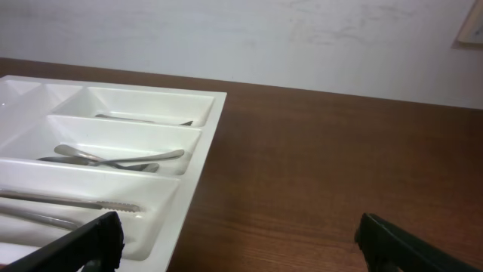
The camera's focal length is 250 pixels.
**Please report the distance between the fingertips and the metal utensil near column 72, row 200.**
approx. 291 mm

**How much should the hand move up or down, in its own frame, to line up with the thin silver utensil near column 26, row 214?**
down: 127 mm

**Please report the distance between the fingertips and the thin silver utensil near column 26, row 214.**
approx. 310 mm

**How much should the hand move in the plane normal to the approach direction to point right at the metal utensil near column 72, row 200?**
left: 205 mm, down: 125 mm

